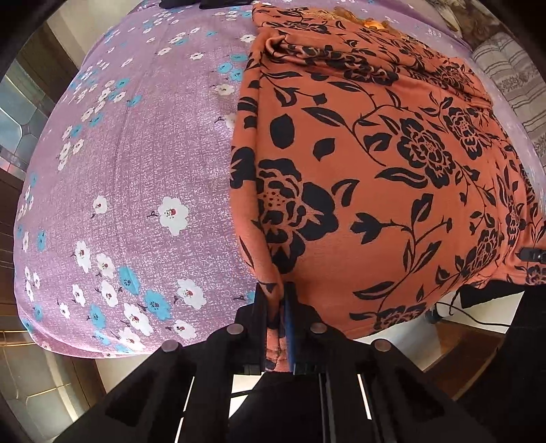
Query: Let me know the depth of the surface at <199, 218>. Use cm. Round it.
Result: 13
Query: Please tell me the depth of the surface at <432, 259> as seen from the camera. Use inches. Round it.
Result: 5
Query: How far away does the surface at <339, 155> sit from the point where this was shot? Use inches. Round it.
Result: 5
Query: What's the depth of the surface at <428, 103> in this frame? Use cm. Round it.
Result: 15
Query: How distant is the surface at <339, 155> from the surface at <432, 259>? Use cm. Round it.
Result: 11
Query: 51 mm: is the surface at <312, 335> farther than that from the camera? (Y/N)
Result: Y
